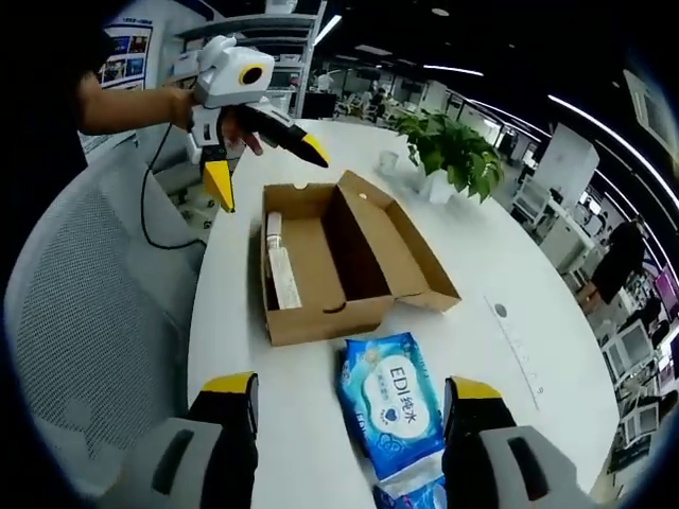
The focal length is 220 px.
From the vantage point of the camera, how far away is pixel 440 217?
2.090 ft

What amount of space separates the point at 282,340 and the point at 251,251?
0.649 feet

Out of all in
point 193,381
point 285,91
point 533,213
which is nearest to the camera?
point 193,381

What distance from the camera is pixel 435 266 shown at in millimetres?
401

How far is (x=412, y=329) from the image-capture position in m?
0.351

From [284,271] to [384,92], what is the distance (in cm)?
655.0

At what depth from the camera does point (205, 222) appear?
4.856 ft

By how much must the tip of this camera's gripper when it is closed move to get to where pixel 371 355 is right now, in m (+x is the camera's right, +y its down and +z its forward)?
(0.017, 0.050, 0.143)

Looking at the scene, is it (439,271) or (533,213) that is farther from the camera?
(533,213)

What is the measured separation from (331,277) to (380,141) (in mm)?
1143

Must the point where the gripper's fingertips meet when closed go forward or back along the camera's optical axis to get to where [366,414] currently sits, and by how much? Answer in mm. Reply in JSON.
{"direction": "forward", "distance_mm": 95}

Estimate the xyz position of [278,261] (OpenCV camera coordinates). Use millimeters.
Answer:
(-100, -16, 306)

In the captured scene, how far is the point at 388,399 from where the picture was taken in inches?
9.34

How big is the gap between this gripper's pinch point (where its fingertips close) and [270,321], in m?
0.146

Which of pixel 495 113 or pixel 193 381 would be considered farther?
pixel 495 113

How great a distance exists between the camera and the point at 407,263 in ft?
1.362

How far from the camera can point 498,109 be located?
363.2 cm

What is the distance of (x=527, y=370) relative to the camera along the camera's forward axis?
1.061ft

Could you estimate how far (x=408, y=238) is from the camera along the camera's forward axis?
1.522 feet

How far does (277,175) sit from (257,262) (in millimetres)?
377

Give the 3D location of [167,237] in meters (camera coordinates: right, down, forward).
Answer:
(-0.298, -0.059, 0.274)

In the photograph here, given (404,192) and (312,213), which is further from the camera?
(404,192)

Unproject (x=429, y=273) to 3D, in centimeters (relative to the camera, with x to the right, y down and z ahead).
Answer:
(15.2, 0.0, 40.9)

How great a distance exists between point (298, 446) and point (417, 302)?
24.3cm

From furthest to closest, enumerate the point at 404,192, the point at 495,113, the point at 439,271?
the point at 495,113, the point at 404,192, the point at 439,271

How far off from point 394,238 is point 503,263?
0.386m

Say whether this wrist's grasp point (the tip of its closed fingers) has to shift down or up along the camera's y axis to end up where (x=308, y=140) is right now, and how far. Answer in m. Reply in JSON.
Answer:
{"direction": "up", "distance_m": 0.215}
